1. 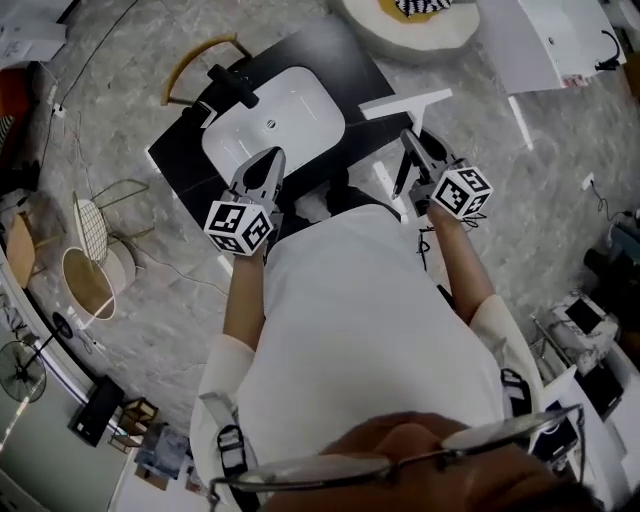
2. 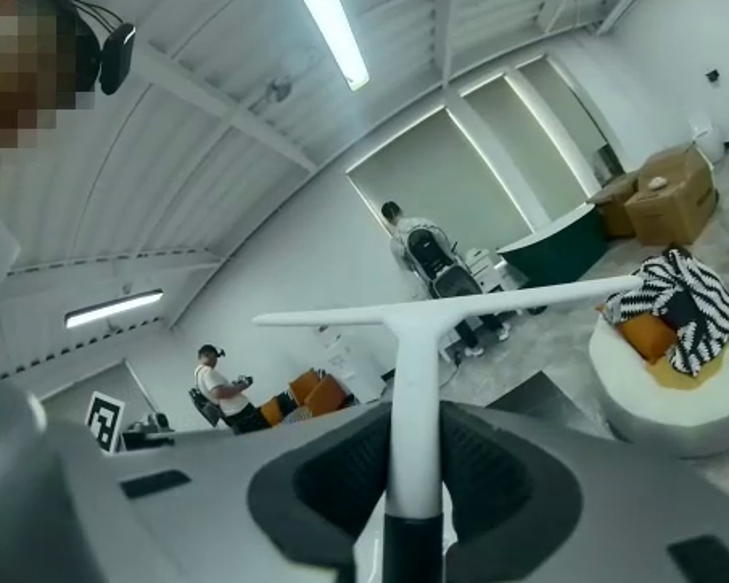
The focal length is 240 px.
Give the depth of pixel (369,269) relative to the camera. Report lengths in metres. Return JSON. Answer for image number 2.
{"value_m": 2.94}
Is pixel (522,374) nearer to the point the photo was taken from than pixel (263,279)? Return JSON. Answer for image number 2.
{"value": true}
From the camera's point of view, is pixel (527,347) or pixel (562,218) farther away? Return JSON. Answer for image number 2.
{"value": "pixel (562,218)"}
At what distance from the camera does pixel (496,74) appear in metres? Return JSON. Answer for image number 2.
{"value_m": 2.15}
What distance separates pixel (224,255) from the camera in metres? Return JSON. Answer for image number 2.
{"value_m": 3.17}
